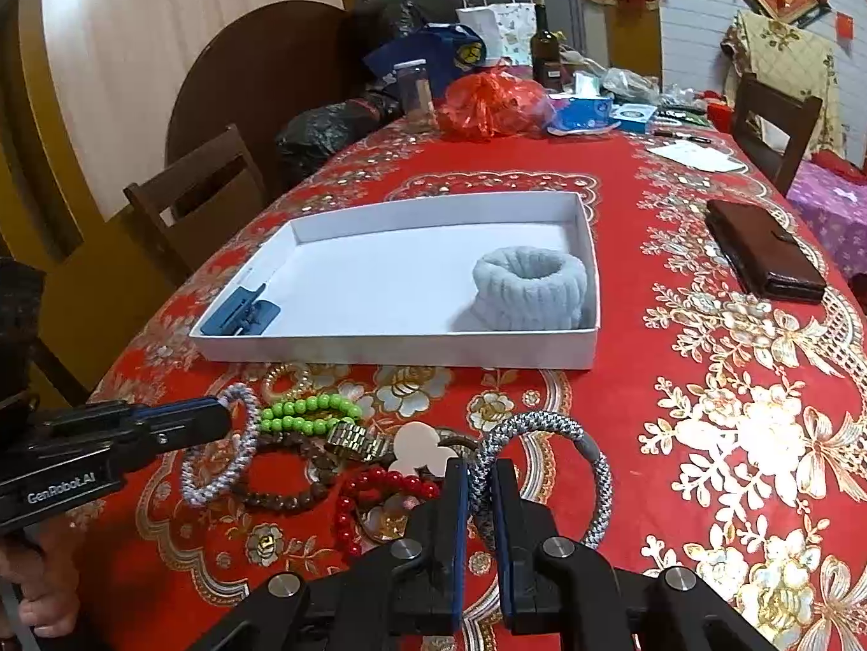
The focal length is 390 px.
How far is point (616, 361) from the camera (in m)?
0.244
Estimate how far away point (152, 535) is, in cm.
19.2
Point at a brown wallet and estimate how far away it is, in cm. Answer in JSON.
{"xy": [766, 256], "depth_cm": 27.3}
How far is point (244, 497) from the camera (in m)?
0.207
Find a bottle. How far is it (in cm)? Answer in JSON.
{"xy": [546, 63], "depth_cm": 73.9}
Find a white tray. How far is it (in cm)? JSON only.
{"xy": [365, 285], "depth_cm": 34.1}
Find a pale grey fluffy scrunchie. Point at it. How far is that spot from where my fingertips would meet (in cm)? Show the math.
Where the fingertips would meet: at (473, 479), depth ≈ 12.9 cm
Pale grey fluffy scrunchie: at (529, 288), depth ≈ 22.6 cm
Forward = object depth - fingertip depth = 22.6 - 12.9 = 9.7 cm
Right of the fingertips ≈ 3.4 cm
Down from the fingertips ≈ -8.5 cm
Straight-line distance = √(forward² + right² + down²) = √(9.7² + 3.4² + (-8.5)²) = 13.3 cm
